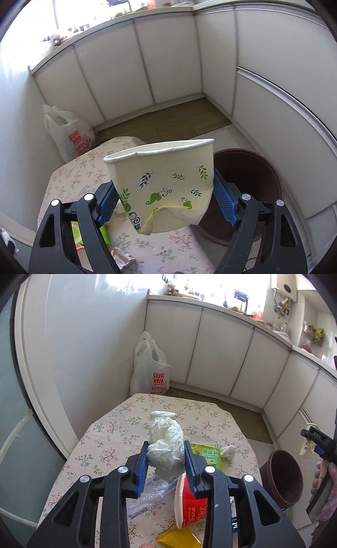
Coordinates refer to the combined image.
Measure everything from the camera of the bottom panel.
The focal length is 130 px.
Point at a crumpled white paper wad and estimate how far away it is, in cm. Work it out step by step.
Pixel: (165, 442)
Edges: (148, 446), (183, 445)
Span in the image = √((183 − 148)² + (446 − 445)²) = 35 px
Real span ≈ 3.1 cm
Depth = focal length × real span ÷ span in the image = 130 × 3.1 ÷ 35 = 11.5 cm
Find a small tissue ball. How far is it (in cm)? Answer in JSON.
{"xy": [228, 451], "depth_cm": 34.6}
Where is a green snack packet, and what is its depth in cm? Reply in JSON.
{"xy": [208, 455], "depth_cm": 33.0}
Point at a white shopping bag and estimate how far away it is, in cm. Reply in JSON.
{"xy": [150, 368], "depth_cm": 81.6}
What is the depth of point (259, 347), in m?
0.70
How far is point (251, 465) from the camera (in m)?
0.35
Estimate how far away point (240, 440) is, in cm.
43.6
